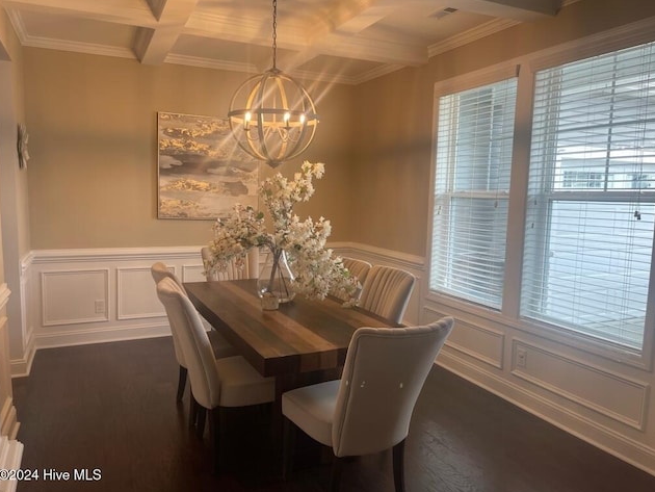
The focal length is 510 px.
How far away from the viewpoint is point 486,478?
259cm

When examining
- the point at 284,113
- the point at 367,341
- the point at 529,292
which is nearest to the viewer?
the point at 367,341

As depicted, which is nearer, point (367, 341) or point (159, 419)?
point (367, 341)

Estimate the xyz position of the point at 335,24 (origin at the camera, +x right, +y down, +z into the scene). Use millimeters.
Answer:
(53, -1497, 3466)

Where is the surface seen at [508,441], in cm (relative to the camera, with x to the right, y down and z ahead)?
(106, 115, 300)

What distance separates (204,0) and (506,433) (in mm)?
3320

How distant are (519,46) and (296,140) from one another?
1.69m

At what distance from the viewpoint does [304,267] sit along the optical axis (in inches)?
106

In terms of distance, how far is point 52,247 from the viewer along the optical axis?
444 cm

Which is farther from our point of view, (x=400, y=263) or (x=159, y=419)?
(x=400, y=263)

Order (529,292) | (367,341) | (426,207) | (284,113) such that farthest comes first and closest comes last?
(426,207) → (529,292) → (284,113) → (367,341)

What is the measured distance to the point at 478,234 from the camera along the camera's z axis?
3.90 m

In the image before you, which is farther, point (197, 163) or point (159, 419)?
point (197, 163)

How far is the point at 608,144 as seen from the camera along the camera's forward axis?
9.62ft

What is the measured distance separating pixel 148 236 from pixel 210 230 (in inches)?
22.5

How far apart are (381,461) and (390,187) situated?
2.83 meters

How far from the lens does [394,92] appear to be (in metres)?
4.85

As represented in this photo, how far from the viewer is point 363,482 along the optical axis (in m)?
2.52

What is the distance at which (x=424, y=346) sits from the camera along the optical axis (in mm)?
2036

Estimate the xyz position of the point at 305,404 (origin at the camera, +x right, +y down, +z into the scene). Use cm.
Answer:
(-10, 71, 231)

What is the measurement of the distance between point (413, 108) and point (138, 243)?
110 inches

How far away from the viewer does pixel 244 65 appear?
16.1 feet

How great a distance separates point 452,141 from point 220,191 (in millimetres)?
2213
